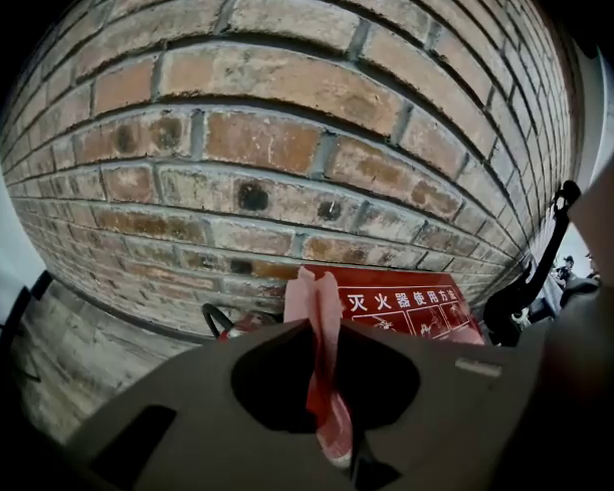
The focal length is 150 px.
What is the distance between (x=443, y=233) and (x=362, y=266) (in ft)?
0.539

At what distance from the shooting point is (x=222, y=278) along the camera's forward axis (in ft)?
0.785

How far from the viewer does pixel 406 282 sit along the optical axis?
0.213 meters

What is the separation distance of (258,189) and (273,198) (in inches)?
0.73

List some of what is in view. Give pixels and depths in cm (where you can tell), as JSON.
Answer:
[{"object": "cloth", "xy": [317, 333]}, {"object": "black extinguisher handle", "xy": [221, 320], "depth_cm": 20.2}, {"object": "box", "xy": [411, 310], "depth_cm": 17.7}]

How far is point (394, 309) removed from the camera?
0.173m

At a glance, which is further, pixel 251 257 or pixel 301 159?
pixel 251 257

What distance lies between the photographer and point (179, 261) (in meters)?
0.205

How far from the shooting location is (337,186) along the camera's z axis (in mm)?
155

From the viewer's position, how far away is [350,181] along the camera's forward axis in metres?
0.152

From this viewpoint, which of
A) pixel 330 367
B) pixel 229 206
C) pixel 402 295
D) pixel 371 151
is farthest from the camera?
pixel 402 295

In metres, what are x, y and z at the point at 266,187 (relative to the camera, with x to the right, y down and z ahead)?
(-0.042, -0.060, 0.150)

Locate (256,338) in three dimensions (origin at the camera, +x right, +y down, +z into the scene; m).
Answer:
(-0.025, 0.046, 0.066)

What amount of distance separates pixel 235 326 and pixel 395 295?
9.27 inches

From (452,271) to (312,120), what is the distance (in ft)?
1.562

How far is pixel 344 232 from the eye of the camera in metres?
0.196

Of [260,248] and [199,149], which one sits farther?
[260,248]

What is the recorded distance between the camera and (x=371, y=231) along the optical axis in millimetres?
199
